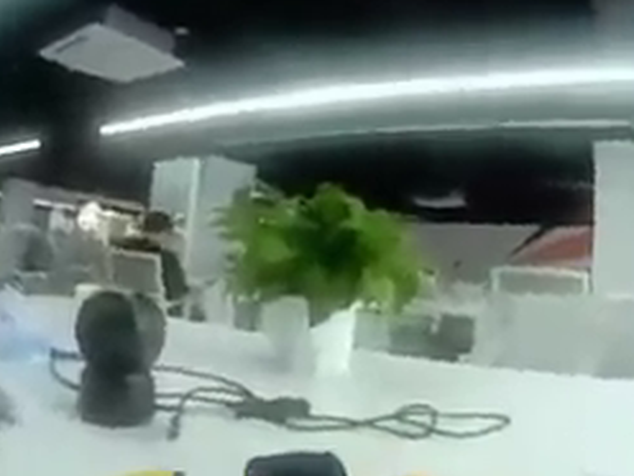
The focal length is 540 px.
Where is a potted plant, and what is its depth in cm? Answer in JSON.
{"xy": [315, 257], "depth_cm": 82.3}
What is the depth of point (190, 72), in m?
4.13
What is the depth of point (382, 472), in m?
0.43
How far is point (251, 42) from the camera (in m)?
3.66
